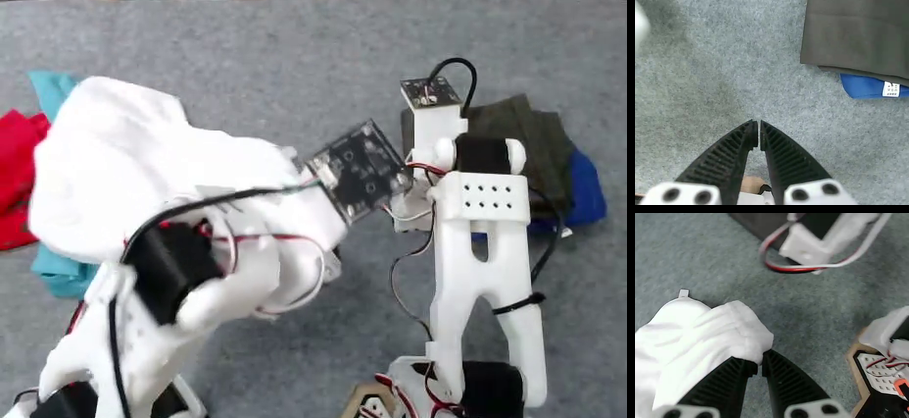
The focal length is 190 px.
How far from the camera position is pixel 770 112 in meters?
0.223

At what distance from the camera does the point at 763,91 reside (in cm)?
21.4

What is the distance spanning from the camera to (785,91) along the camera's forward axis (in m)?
0.213

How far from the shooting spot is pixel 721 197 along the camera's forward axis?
2.93 inches

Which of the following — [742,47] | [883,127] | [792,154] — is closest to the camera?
[792,154]

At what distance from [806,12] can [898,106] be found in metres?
0.146

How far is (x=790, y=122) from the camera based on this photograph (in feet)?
0.745

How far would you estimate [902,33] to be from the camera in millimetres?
158

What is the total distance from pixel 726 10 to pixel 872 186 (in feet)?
0.912

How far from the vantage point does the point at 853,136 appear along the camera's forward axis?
0.232m

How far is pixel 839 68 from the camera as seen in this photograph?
171mm

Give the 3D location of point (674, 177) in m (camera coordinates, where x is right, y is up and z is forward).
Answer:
(-0.127, -0.103, 0.259)

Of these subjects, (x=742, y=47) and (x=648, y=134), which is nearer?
(x=742, y=47)

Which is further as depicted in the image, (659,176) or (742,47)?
(659,176)

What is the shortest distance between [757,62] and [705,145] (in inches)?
4.81

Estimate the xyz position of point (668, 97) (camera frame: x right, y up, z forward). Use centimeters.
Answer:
(-11.4, 0.3, 22.0)

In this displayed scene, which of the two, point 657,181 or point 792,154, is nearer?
point 792,154

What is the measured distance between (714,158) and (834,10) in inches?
5.82

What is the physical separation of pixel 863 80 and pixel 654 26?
208mm

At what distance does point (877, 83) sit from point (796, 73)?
0.076 m

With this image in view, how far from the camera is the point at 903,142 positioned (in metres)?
0.234

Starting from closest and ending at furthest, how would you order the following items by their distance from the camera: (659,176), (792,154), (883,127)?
(792,154), (883,127), (659,176)

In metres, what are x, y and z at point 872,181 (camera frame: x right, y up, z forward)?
(0.134, -0.106, 0.255)
